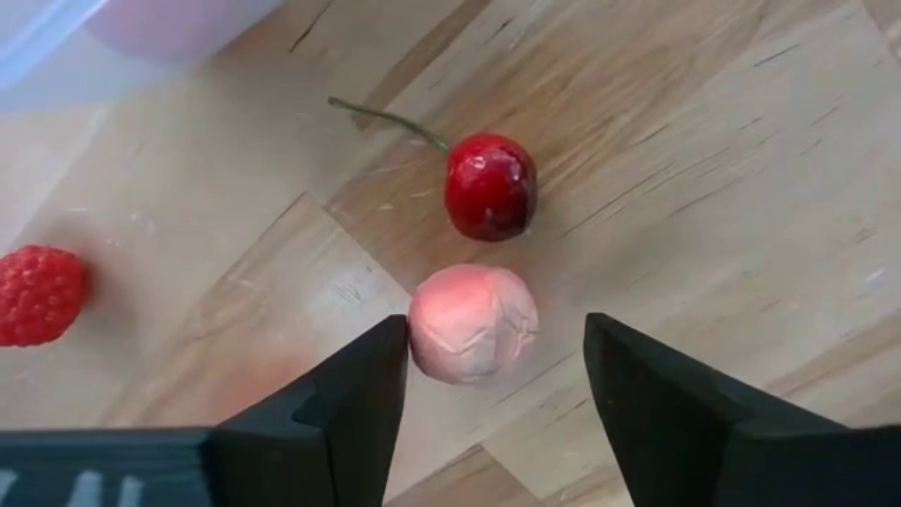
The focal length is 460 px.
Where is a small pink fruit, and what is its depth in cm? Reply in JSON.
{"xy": [473, 323], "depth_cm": 9.0}
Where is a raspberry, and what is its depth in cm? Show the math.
Position in the image: (40, 293)
Edge pixels: (47, 245), (47, 341)
Span in the image = 341 - 245 = 96 px
Actual span: about 2.6 cm
Depth = focal length * actual span / span in the image = 460 * 2.6 / 96 = 12.5 cm
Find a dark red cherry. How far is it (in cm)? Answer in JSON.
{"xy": [490, 186], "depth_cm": 9.4}
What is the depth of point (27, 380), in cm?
14.7
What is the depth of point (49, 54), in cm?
11.0
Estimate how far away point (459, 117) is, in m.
0.108
